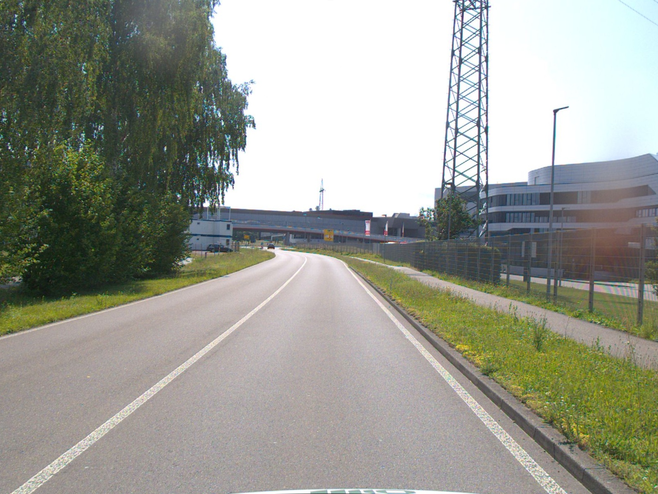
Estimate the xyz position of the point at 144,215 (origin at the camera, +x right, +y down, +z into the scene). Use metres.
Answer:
(-6.96, -1.12, 24.97)

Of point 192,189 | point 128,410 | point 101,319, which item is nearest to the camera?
point 128,410

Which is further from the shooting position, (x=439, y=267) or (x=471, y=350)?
(x=439, y=267)

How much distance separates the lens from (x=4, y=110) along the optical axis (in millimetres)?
17133

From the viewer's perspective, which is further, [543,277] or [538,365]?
[543,277]

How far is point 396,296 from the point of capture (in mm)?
18225

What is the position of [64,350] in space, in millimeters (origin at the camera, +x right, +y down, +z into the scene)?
(-3763, 1407, 9441)

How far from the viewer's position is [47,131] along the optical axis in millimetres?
15660

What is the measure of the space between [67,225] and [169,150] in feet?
45.1

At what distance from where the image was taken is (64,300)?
57.5 feet

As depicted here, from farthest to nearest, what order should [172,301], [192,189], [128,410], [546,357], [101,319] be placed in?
[192,189] > [172,301] > [101,319] > [546,357] > [128,410]

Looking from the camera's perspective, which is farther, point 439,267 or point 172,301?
point 439,267

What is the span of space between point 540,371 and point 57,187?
1534 cm

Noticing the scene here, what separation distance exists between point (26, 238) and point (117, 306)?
2.66 meters

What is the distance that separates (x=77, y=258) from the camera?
19211 mm

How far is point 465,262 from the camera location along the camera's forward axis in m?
30.8

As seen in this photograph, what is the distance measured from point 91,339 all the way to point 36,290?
9459 millimetres

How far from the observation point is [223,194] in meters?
42.0

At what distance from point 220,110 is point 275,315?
24803 millimetres

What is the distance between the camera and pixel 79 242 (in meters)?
19.2

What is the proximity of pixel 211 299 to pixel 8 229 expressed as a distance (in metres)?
5.90

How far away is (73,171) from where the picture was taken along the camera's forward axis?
18616mm

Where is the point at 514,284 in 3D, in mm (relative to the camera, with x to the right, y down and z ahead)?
(6133, 1190, 21943)
